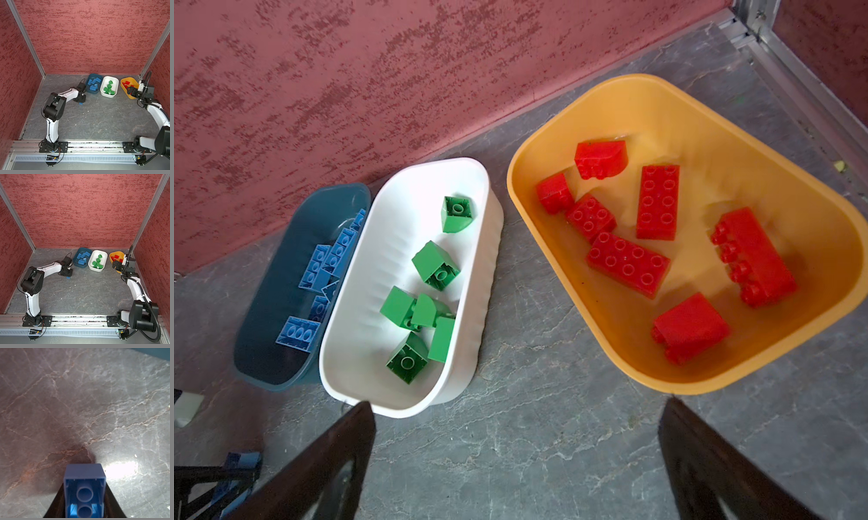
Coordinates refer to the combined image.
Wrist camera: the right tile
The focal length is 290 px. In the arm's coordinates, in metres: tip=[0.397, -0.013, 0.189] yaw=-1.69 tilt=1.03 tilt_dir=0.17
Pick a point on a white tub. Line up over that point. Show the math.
White tub: pixel (353, 352)
Where the gripper would land: (601, 419)
Offset right in the image ≈ -0.249 m
Offset up in the image ≈ 0.063 m
Image right, in the arm's axes = (cos(yaw), sin(yaw)) = (cos(-1.69), sin(-1.69)) = (-0.119, -0.993)
Image up, in the arm's axes = (-sin(yaw), cos(yaw)) = (0.993, -0.119)
Move = offset right × image right + offset up × image up = -0.249 × (-0.119, -0.993) + 0.063 × (0.993, -0.119) = (0.092, 0.240) m
New position = tip + move = (0.397, -0.013) + (0.092, 0.240) = (0.489, 0.227) m
Distance to move = √(0.092² + 0.240²) = 0.257 m
Lined up to begin with (within 0.02 m)? 0.257 ≥ 0.02, so no
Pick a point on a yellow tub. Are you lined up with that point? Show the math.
Yellow tub: pixel (777, 180)
Where the gripper would land: (601, 419)
Offset right in the image ≈ 0.147 m
Offset up in the image ≈ 0.134 m
Image right, in the arm's axes = (cos(yaw), sin(yaw)) = (cos(-1.69), sin(-1.69)) = (-0.119, -0.993)
Image up, in the arm's axes = (-sin(yaw), cos(yaw)) = (0.993, -0.119)
Move = offset right × image right + offset up × image up = 0.147 × (-0.119, -0.993) + 0.134 × (0.993, -0.119) = (0.116, -0.162) m
New position = tip + move = (0.397, -0.013) + (0.116, -0.162) = (0.513, -0.175) m
Distance to move = √(0.116² + (-0.162)²) = 0.199 m
Lined up (within 0.02 m)? 0.199 ≥ 0.02, so no
